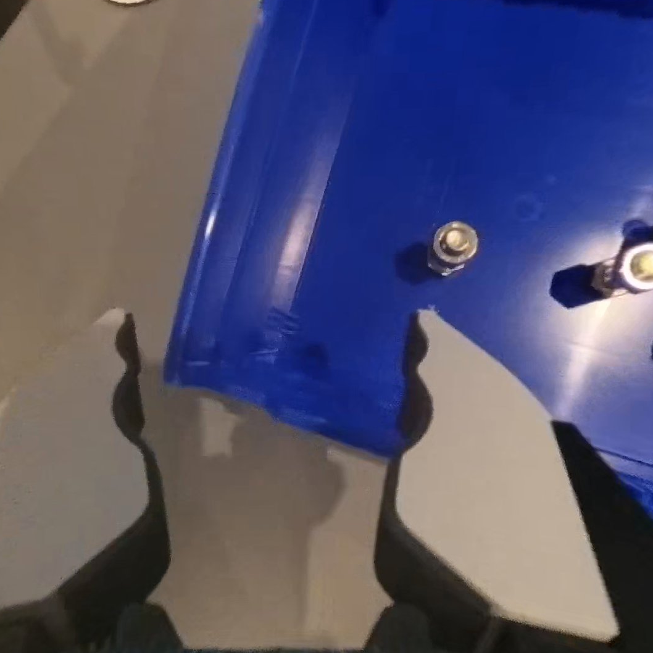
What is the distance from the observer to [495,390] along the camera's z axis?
0.101 metres

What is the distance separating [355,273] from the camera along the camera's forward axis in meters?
0.239

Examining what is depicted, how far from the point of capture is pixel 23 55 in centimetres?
26.4

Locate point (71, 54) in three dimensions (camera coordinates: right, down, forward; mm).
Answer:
(-140, -147, 261)

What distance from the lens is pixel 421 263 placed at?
23.7 cm

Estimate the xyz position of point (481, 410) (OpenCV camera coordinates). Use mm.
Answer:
(28, 16, 95)

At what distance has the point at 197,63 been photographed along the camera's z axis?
25.4cm

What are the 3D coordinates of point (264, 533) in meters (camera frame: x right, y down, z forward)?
(-0.032, 0.102, 0.237)

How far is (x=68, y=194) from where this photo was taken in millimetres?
257

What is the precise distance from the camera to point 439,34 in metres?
0.242

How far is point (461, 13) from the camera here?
24.2 centimetres

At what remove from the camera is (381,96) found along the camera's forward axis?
243 mm
